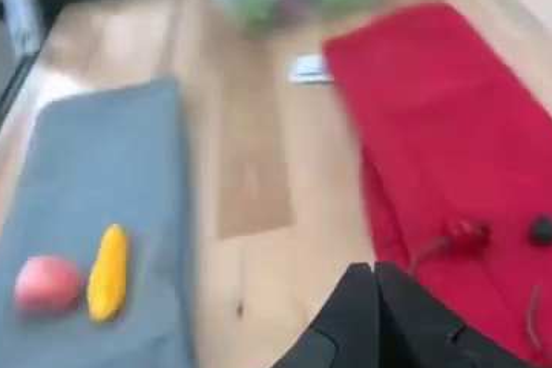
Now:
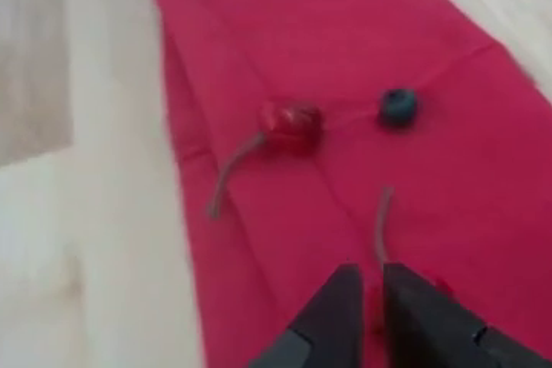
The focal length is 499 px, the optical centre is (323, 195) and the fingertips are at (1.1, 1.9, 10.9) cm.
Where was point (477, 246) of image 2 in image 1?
out of view
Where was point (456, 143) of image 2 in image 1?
out of view
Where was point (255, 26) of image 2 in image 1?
[433, 154]
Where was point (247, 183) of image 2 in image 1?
[432, 271]
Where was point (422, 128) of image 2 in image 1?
out of view
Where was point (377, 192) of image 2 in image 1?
[528, 290]
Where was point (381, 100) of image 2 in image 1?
[531, 223]
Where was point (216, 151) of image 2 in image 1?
[408, 245]
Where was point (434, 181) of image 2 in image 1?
out of view
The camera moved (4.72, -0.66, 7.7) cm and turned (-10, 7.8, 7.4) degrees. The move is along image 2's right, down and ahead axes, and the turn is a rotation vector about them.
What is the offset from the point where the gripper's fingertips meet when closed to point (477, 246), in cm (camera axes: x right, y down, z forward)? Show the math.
In image 1: out of view, so can't triangulate
Depth by eye ≈ 15.0 cm
Right of the camera = (x − centre x) × depth ÷ focal length = (477 − 323) × 15.0 ÷ 499 = 4.6 cm
Down from the camera = (y − centre y) × depth ÷ focal length = (246 − 195) × 15.0 ÷ 499 = 1.5 cm
Offset = (right, down, depth) − fingertips = (4.6, 1.5, 15.0) − (1.1, 1.9, 10.9) = (3.5, -0.4, 4.1) cm
Between the fingers? no
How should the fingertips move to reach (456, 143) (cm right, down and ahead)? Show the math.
In image 1: out of view, so can't triangulate
Depth by eye ≈ 17.3 cm
Right of the camera = (x − centre x) × depth ÷ focal length = (456 − 323) × 17.3 ÷ 499 = 4.6 cm
Down from the camera = (y − centre y) × depth ÷ focal length = (143 − 195) × 17.3 ÷ 499 = -1.8 cm
Offset = (right, down, depth) − fingertips = (4.6, -1.8, 17.3) − (1.1, 1.9, 10.9) = (3.5, -3.7, 6.4) cm
Between the fingers? no
